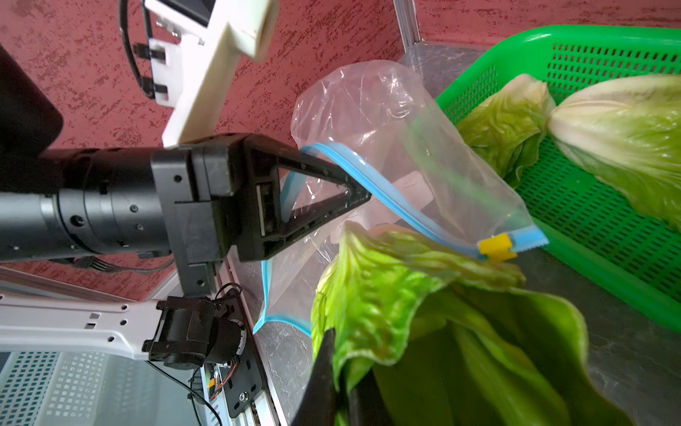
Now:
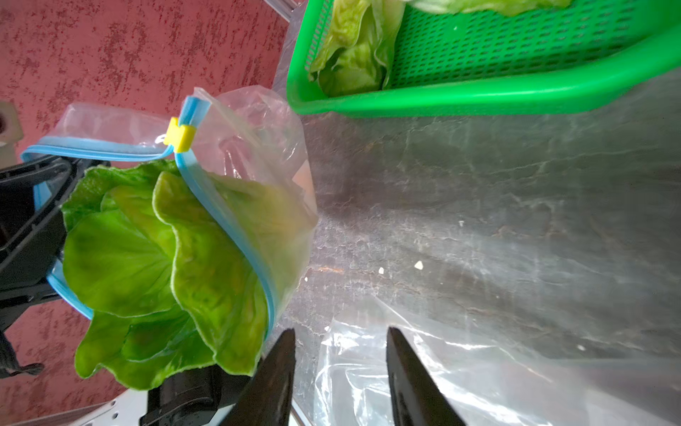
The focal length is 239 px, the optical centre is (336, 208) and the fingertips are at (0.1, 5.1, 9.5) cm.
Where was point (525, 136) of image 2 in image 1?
[604, 311]
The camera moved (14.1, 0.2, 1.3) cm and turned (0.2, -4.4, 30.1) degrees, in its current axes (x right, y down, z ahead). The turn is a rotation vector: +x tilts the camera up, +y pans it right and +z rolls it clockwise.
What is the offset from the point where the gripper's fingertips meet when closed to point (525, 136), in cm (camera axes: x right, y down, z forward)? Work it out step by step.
Match in image 1: (604, 311)
Lens distortion: small
Corrected for the turn = (604, 311) rotated by (-0.2, 4.4, -30.1) degrees = (668, 154)
Parallax in x = 668 - 525 = 143 px
Pixels from centre = 668 - 336 = 332 px
Depth = (focal length * move right - pixels from centre * move ahead) / parallax = (239 * 14.1 - 332 * 1.3) / 143 = (3369.9 - 431.6) / 143 = 2938.3 / 143 = 20.5 cm
Right of the camera ≈ 16.2 cm
Down from the camera ≈ -5.8 cm
Offset = (right, down, depth) - fingertips = (16.2, -5.8, 20.5) - (0.1, 5.1, 9.5) = (16.1, -10.9, 11.0) cm
Between the fingers? no
